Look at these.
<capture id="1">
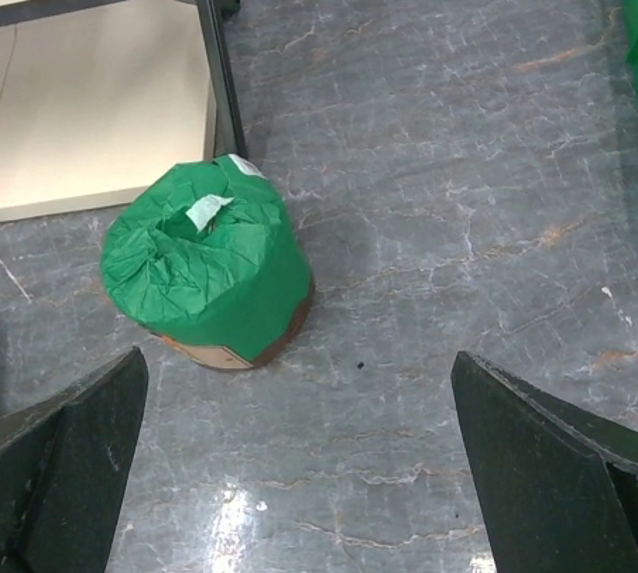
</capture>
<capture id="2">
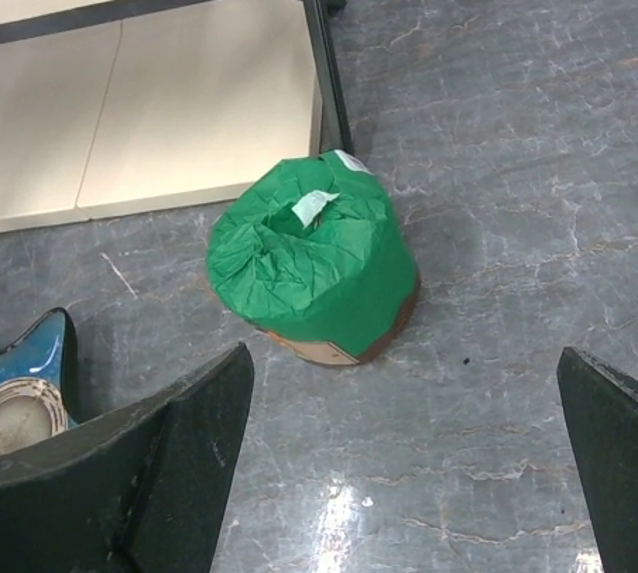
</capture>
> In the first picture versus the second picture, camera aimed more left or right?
right
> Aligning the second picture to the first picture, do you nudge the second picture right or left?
left
